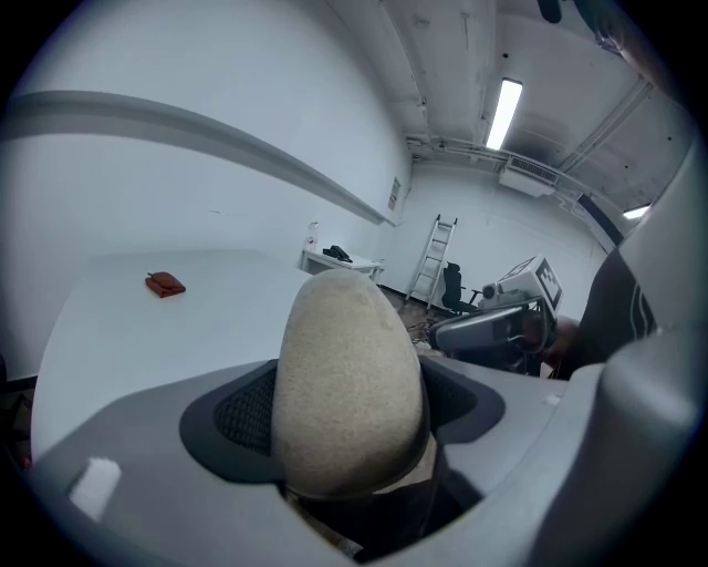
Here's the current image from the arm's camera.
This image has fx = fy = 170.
For the spot at pixel (387, 341) and the spot at pixel (447, 169), whose distance to the camera is larger?

The spot at pixel (447, 169).

Depth of the spot at pixel (205, 213) from the viewer? Round it.

0.8 m.

Camera distance of the spot at pixel (435, 140)? Round it.

2.1 m.

Given the spot at pixel (470, 188) and the spot at pixel (242, 358), return the one farther from the camera.

The spot at pixel (470, 188).

Estimate the true distance between the spot at pixel (387, 341) and the spot at pixel (205, 213). Round it.

1.2 m.

What distance is the spot at pixel (418, 152) from the camera at? Round it.

2.6 m.

The spot at pixel (242, 358) to the spot at pixel (418, 152), how far? Round it.

3.8 m.

